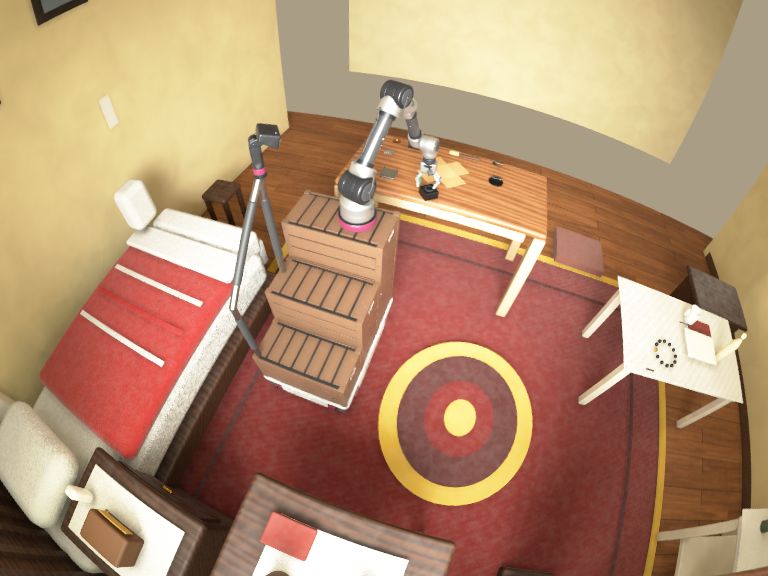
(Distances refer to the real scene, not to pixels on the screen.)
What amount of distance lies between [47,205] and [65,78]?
0.739 meters

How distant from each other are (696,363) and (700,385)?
0.143m

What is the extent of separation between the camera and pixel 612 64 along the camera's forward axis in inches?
136.98

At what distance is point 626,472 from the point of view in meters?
1.677

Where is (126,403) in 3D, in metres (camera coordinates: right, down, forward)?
(-1.186, 0.532, 1.295)

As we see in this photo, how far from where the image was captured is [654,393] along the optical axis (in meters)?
1.998

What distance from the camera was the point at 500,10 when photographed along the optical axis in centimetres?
354.0

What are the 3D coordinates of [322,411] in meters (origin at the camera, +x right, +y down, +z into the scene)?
(-0.349, 0.701, 1.933)

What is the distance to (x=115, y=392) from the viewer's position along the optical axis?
4.322 ft

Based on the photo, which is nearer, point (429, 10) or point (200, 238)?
point (200, 238)

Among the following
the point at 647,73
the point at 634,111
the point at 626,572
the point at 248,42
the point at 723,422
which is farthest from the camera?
the point at 634,111

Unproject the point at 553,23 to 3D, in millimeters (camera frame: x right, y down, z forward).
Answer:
(2209, -3446, 3407)

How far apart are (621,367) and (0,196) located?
3442 mm

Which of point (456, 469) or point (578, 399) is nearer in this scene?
point (456, 469)

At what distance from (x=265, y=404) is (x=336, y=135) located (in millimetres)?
2944

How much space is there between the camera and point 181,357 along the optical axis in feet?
4.843

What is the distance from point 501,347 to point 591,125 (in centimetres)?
417.7

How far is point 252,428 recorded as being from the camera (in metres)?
1.841

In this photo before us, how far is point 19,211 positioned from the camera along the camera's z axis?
47.19 inches

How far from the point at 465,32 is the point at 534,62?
40.69 inches

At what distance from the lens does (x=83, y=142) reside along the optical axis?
1.492 meters

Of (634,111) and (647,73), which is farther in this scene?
(634,111)

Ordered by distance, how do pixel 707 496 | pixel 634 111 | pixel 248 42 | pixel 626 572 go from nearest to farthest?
pixel 626 572, pixel 707 496, pixel 248 42, pixel 634 111
